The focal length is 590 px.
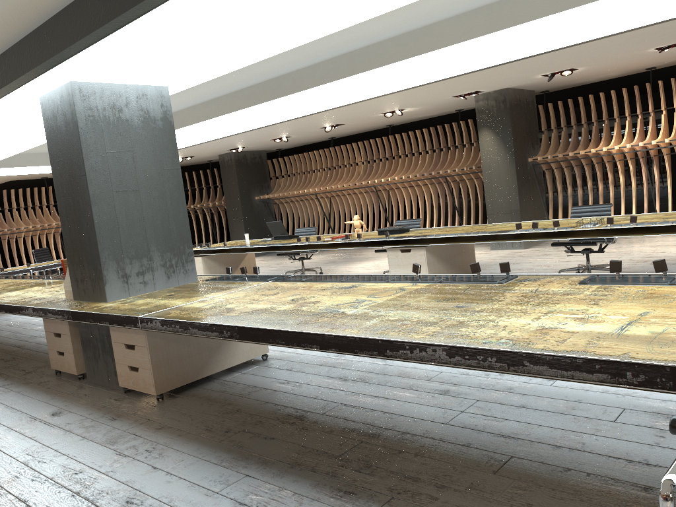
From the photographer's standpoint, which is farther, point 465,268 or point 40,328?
point 40,328

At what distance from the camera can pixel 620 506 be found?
235 centimetres

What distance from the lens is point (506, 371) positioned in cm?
212

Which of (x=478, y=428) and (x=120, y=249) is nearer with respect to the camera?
(x=478, y=428)

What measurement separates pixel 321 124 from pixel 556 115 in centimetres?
870

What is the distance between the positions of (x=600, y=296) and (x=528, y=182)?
8.03 meters

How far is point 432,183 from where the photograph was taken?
12729 millimetres

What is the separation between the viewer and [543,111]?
10.9 m

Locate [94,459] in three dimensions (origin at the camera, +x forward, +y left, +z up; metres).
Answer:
(3.49, 1.46, -1.29)

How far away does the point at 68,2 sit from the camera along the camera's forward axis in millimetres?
3645

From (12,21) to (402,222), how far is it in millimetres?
5936

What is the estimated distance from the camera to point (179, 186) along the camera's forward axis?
17.5 feet

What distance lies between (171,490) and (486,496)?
1559mm

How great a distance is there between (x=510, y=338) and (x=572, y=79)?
8.97 m

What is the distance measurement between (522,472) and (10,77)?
174 inches

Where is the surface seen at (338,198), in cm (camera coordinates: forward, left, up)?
(1454, -1, 112)

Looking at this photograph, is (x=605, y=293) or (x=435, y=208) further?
(x=435, y=208)

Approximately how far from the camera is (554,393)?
3595 mm

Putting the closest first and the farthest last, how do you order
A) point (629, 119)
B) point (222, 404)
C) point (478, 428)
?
1. point (478, 428)
2. point (222, 404)
3. point (629, 119)

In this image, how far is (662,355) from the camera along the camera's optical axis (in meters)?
1.86

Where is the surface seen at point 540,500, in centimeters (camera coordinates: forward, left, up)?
(246, -85, -108)

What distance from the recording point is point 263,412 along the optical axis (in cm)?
391

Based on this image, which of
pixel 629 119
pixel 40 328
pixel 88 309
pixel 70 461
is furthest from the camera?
pixel 629 119
